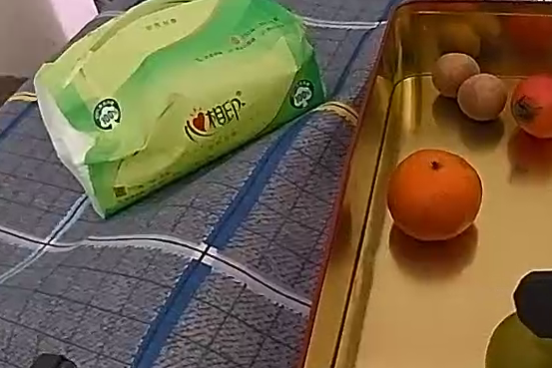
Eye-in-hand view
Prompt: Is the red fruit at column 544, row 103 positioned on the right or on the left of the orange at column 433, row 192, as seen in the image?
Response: right

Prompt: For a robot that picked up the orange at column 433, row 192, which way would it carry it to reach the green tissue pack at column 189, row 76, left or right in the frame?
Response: left

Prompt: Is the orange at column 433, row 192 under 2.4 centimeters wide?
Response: no

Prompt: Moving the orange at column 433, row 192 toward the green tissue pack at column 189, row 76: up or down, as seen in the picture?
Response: up

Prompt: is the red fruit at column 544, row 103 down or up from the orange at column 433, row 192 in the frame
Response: up

